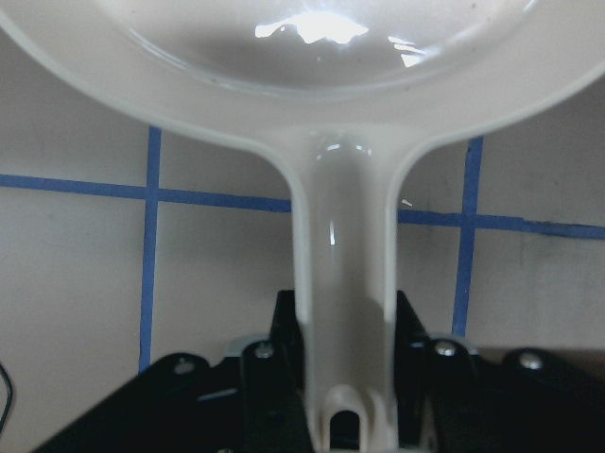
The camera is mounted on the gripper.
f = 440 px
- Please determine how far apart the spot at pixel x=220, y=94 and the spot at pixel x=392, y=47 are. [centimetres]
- 7.5 centimetres
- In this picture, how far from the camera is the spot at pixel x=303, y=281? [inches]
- 5.4 inches
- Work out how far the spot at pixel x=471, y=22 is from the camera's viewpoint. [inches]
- 7.0 inches
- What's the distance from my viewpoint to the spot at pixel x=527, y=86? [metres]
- 0.147 metres
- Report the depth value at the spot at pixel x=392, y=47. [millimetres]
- 183 millimetres
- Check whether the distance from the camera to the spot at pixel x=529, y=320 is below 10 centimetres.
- no
